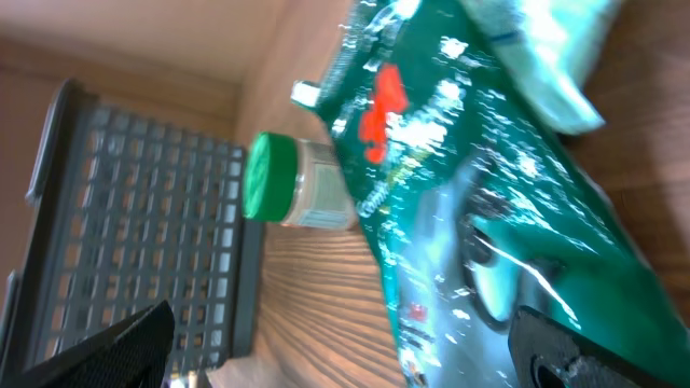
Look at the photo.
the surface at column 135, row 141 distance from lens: 46 cm
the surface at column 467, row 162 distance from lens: 14 cm
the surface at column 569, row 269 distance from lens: 11 cm
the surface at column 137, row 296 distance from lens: 43 cm
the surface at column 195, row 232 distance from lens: 48 cm
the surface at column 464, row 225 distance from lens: 15 cm
